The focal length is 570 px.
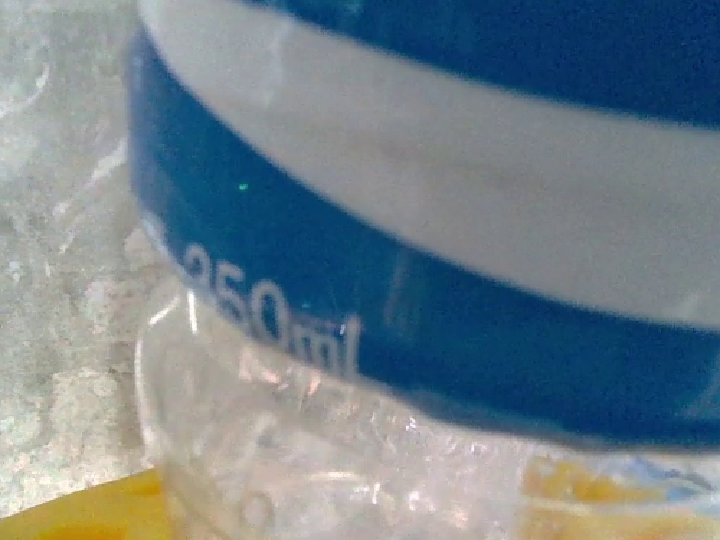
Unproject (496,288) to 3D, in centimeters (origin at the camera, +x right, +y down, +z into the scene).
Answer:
(2.9, 0.4, 12.0)

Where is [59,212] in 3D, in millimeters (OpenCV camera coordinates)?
(-46, -9, 86)

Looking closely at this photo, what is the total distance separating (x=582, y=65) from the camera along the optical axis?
0.393ft

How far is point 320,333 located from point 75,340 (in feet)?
0.137

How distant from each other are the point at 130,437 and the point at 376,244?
57 mm

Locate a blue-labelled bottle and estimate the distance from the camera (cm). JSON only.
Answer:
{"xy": [462, 226], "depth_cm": 11.4}

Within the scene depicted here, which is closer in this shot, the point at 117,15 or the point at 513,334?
the point at 117,15

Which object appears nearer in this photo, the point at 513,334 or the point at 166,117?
the point at 166,117

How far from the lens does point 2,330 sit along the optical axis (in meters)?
0.088

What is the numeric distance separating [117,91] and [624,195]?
0.105 meters

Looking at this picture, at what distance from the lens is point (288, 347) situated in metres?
0.104

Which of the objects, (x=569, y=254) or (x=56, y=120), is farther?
(x=569, y=254)

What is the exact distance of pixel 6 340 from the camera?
0.088 metres

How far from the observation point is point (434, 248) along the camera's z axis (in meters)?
0.113

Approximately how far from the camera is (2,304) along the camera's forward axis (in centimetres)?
8.7

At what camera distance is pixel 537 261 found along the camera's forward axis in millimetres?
122

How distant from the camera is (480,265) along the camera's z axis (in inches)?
4.60
